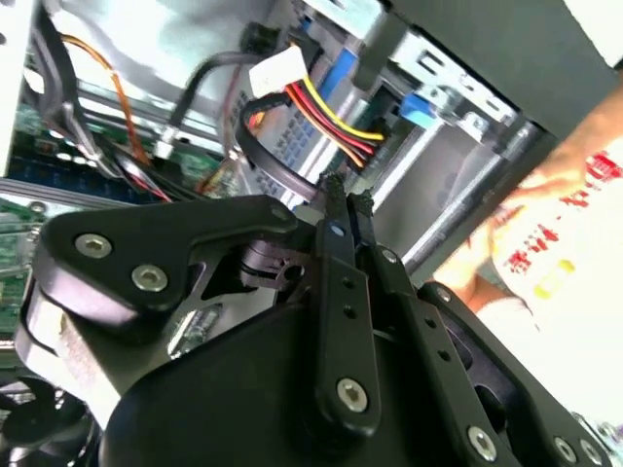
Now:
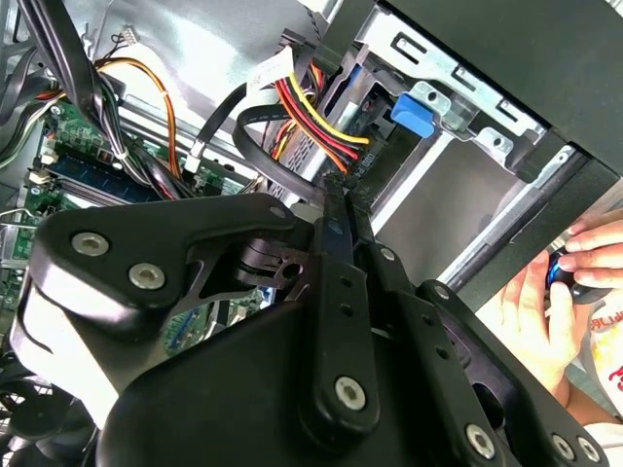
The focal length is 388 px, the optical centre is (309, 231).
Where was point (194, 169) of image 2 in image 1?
[165, 155]
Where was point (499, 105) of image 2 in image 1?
[488, 99]
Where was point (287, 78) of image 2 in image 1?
[301, 80]
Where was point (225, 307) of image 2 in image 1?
hidden
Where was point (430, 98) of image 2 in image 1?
[432, 95]
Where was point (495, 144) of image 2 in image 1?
[475, 125]
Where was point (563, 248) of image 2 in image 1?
hidden
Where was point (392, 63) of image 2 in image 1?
[414, 74]
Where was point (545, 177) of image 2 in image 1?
[511, 148]
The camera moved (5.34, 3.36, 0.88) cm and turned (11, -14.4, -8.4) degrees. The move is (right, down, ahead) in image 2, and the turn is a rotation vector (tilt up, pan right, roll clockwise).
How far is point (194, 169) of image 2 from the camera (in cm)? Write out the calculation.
Match in image 1: (165, 155)
Lens distortion: small
With the camera's turn undone = (165, 155) rotated by (-11, 14.4, 8.4) degrees = (277, 221)
Parallax in x = 277 - 194 = 83 px
Pixels from centre = 277 - 309 = -32 px
Depth = (focal length * move right - pixels from centre * move ahead) / parallax = (388 * 5.34 - (-32) * 0.88) / 83 = (2071.92 - (-28.16)) / 83 = 2100.08 / 83 = 25.3 cm
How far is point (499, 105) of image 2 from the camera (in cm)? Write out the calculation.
Match in image 1: (488, 99)
Lens distortion: small
With the camera's turn undone = (488, 99) rotated by (-11, 14.4, 8.4) degrees = (628, 201)
Parallax in x = 628 - 499 = 129 px
Pixels from centre = 628 - 309 = 319 px
Depth = (focal length * move right - pixels from centre * move ahead) / parallax = (388 * 5.34 - 319 * 0.88) / 129 = (2071.92 - 280.72) / 129 = 1791.2 / 129 = 13.9 cm
